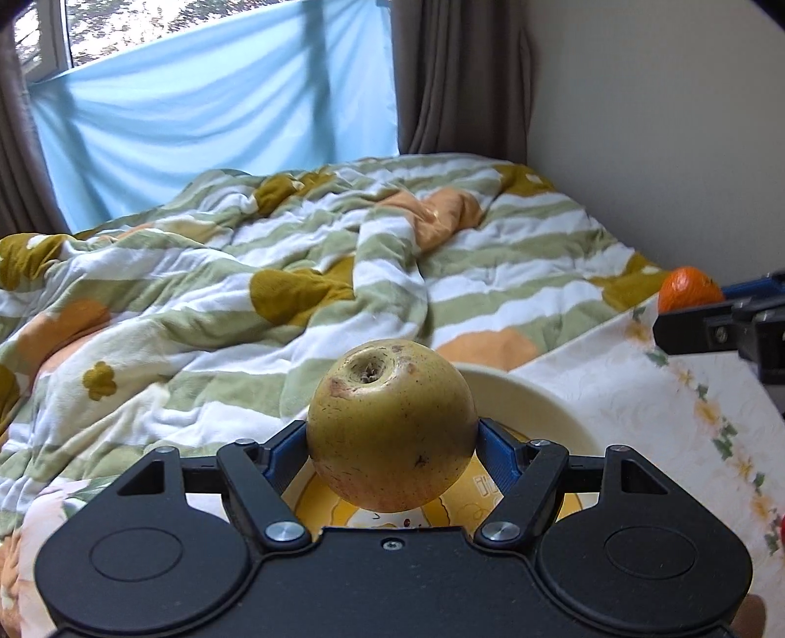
how wide would u say the yellow-green pear is
Reply in plain English. The estimated width of the yellow-green pear is 6 centimetres.
Estimate depth: the cream bowl. Reply in plain English. The range from the camera to the cream bowl is 19 centimetres.
Any idea how far the orange near x=690, y=296 is from the yellow-green pear near x=391, y=425? Reply in plain English. distance from the orange to the yellow-green pear is roughly 12 centimetres
